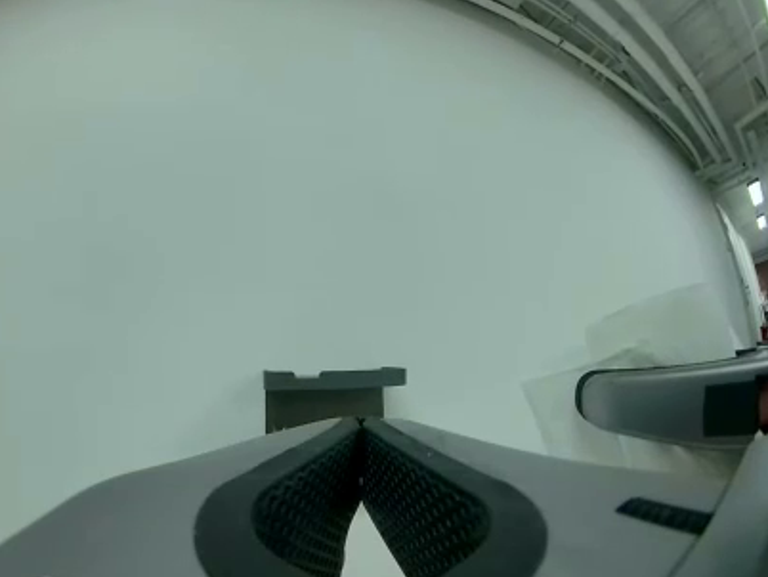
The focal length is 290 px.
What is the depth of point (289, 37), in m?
0.62
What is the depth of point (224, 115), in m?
0.49
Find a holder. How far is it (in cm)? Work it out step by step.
Position in the image: (333, 396)
Endpoints: (266, 402), (383, 398)
Span in the image = sqrt((383 - 266)**2 + (402 - 398)**2) = 117 px
Actual span ~ 16.8 cm
Depth = focal length * actual span / span in the image = 290 * 16.8 / 117 = 41.6 cm
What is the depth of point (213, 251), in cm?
40.3
